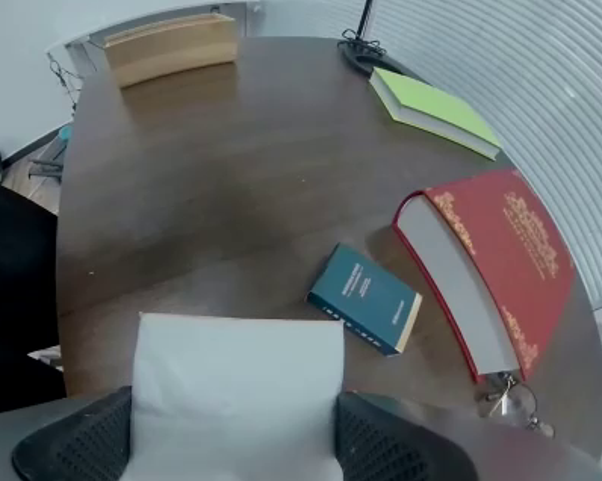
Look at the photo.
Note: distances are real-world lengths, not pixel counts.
Give an estimate of the distance between point (x=321, y=353) and point (x=123, y=245).
Answer: Approx. 17.6 cm
delta depth point (x=365, y=108) vs point (x=321, y=353)?
Answer: Approx. 27.2 cm
Estimate the distance between the camera and point (x=123, y=245).
Answer: Approx. 15.3 cm
Estimate depth: point (x=344, y=233).
Answer: Approx. 20.9 cm
